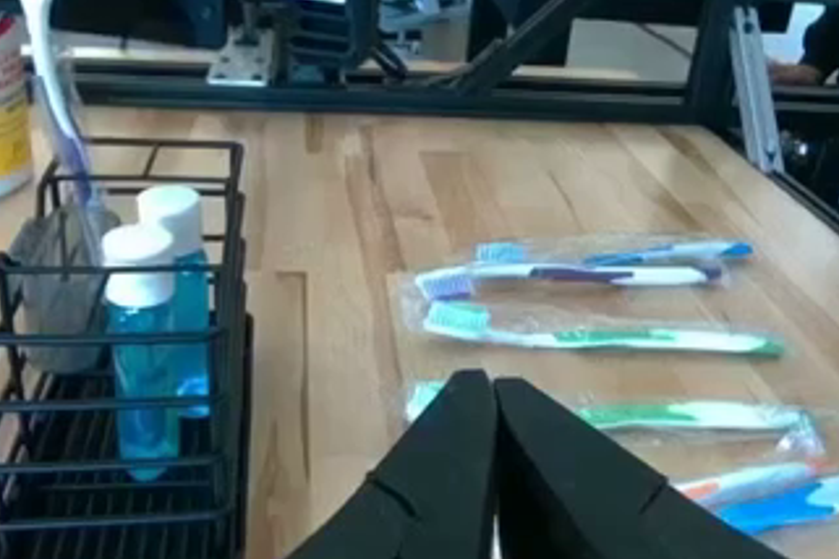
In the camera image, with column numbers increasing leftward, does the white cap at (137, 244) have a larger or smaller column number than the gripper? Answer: Larger.
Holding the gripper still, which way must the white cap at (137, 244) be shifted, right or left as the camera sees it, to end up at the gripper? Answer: Right.
